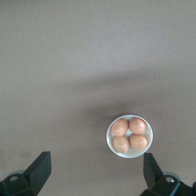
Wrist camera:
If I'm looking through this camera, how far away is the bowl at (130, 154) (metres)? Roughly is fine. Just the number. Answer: 0.42
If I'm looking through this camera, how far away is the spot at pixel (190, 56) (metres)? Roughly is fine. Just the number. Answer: 0.39
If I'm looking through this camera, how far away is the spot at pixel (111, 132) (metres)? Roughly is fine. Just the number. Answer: 0.42
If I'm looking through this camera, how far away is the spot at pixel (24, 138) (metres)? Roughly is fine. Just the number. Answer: 0.48
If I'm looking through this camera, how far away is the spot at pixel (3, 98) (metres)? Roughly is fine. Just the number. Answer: 0.46
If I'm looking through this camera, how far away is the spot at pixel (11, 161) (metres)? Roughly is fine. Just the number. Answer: 0.50
